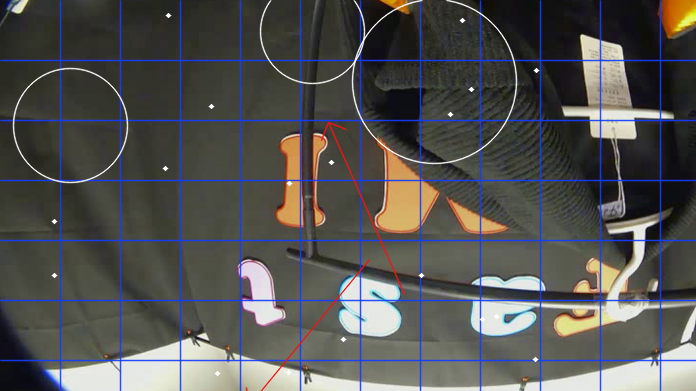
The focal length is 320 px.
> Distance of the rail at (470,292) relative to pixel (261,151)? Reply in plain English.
The vector from pixel (261,151) to the rail at (470,292) has a length of 35.7 in.
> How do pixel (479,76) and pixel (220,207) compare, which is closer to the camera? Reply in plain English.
Of pixel (220,207) and pixel (479,76), the one nearer the lens is pixel (479,76).
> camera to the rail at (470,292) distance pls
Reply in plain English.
From the viewpoint of this photo, the rail at (470,292) is 11.7 in away.
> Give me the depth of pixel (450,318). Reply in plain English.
Pixel (450,318) is at a depth of 35.1 in.
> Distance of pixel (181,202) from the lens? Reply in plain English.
By my estimate, pixel (181,202) is 46.9 in from the camera.
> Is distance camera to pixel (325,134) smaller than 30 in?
no
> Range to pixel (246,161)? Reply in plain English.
The z-distance from the camera to pixel (246,161) is 42.1 in.
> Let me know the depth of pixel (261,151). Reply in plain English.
From the viewpoint of this photo, pixel (261,151) is 41.1 in away.
